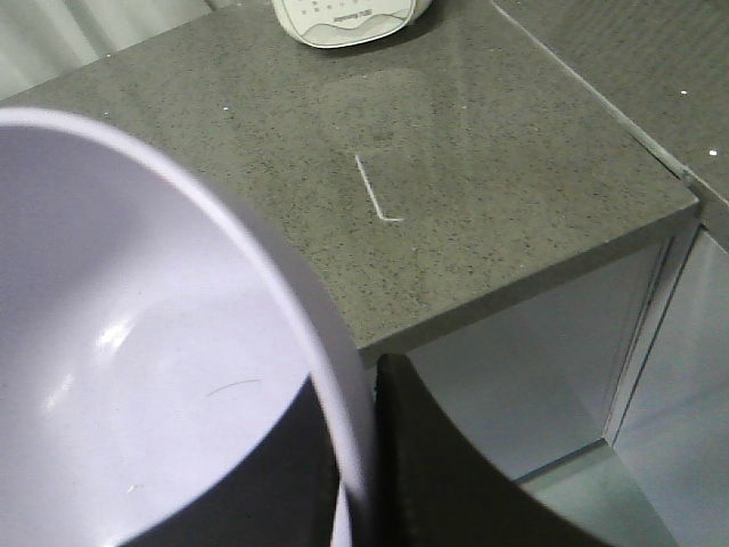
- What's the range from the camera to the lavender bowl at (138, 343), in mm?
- around 157 millimetres
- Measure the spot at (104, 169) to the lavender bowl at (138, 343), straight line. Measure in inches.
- around 2.0 inches
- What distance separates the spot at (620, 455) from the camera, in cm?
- around 102.1 centimetres
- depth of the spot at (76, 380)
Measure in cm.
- around 15.7 centimetres
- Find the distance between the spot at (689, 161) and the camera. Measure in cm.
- around 47.9 centimetres
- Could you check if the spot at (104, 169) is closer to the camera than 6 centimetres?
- no
